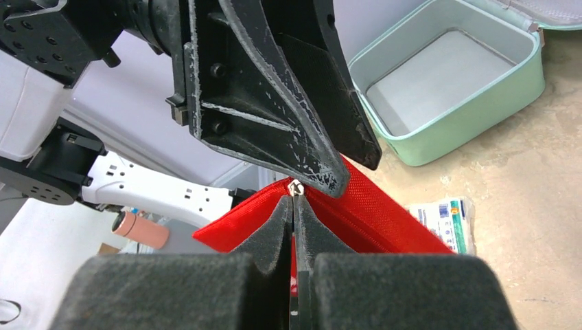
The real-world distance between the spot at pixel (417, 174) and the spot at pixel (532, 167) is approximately 5.7 inches.
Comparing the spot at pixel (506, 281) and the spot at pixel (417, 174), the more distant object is the spot at pixel (417, 174).
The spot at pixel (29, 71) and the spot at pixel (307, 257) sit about 11.0 inches from each other.
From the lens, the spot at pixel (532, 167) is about 14.7 inches away.
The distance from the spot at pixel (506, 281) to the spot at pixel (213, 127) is 14.2 inches.
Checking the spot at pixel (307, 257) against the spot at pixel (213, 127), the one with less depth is the spot at pixel (307, 257).
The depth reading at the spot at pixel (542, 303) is 12.0 inches.
